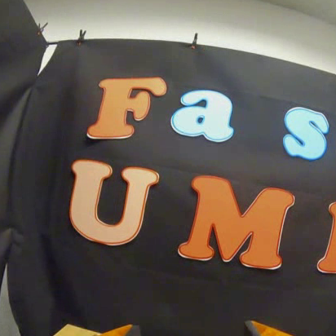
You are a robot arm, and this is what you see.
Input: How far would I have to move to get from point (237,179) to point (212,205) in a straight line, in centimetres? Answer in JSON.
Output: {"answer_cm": 11.0}
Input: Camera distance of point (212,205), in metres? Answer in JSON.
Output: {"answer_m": 0.698}
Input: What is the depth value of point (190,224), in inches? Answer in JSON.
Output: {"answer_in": 27.1}
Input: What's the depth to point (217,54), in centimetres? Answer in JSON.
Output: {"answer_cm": 83.4}
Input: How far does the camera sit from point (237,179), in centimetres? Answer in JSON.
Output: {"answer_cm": 71.5}
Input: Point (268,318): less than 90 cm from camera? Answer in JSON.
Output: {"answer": true}
